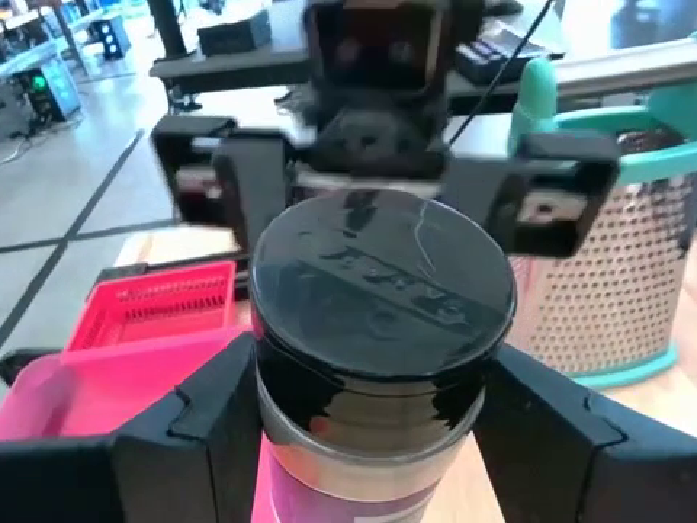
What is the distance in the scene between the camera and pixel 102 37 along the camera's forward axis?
14.978ft

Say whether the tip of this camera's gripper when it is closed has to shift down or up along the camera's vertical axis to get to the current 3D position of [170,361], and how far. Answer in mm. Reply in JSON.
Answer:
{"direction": "down", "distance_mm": 68}

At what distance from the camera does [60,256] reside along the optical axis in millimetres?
2251

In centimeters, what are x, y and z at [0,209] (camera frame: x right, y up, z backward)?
(-216.0, 32.1, -278.1)

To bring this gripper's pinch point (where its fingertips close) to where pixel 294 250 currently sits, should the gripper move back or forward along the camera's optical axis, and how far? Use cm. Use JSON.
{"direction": "back", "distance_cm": 2.7}

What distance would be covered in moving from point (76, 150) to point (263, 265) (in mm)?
4051

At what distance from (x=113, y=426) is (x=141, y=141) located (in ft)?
11.344

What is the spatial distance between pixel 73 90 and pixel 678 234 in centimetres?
496.3

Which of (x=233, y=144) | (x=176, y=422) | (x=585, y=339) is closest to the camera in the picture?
(x=176, y=422)

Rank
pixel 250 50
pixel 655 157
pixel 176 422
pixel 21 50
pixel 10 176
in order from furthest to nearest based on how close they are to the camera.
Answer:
pixel 21 50 → pixel 10 176 → pixel 250 50 → pixel 655 157 → pixel 176 422

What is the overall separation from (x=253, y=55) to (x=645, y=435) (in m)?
0.901

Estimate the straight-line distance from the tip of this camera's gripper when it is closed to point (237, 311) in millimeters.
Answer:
412

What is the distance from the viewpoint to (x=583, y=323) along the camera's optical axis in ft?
1.195

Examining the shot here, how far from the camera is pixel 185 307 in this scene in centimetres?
50.7

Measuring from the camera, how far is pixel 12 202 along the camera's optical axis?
285.4 centimetres

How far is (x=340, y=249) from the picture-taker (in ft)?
0.269

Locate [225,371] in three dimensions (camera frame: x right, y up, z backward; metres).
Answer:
(-0.022, -0.019, -0.082)

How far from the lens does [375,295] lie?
0.251 ft

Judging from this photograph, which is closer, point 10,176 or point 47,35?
point 10,176

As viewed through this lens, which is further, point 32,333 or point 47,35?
point 47,35

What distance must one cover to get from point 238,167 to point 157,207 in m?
2.596

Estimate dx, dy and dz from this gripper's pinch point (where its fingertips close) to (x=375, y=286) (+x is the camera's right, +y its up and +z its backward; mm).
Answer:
(0, 16, 32)

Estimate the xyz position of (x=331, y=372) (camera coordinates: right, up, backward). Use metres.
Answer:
(-0.003, -0.016, -0.068)

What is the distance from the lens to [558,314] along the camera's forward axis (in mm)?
364

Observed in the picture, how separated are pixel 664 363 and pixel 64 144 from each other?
4.196 meters

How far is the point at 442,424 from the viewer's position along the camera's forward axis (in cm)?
7.8

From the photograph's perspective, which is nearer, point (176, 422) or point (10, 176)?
point (176, 422)
